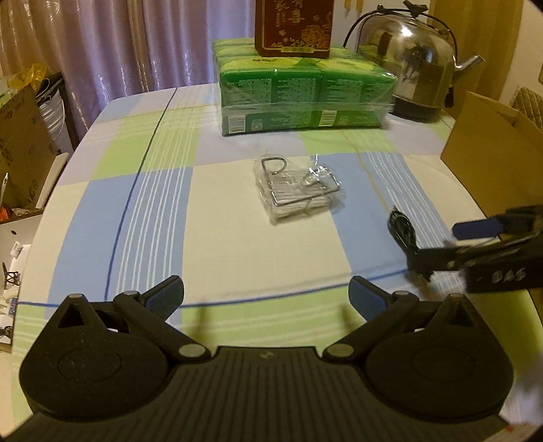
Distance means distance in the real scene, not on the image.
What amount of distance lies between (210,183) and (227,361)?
9.20 inches

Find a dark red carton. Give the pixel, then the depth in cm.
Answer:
(293, 25), 27.3 cm

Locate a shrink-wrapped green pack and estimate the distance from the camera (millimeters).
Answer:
[301,91], 300 millimeters

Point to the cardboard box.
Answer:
[489,149]

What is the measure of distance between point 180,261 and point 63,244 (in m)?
0.145

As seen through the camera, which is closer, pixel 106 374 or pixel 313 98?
pixel 106 374

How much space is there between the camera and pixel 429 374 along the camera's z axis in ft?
0.141

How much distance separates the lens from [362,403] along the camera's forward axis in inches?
1.60

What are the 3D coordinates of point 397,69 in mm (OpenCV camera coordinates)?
(243, -273, 365)

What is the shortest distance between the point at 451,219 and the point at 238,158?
277 millimetres

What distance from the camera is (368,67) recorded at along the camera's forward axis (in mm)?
319

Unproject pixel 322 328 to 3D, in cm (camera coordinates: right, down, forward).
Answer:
(4.2, 8.5, 17.6)

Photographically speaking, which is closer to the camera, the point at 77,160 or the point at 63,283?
the point at 63,283

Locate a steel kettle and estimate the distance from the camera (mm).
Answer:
[411,57], 344 mm

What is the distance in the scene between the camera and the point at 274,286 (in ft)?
0.652

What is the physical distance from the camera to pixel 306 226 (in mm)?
240

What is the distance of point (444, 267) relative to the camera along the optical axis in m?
0.149

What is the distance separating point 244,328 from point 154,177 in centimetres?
20.1

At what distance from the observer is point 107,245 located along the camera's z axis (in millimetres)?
212

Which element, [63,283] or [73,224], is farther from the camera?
[73,224]

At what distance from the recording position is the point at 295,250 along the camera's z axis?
222mm
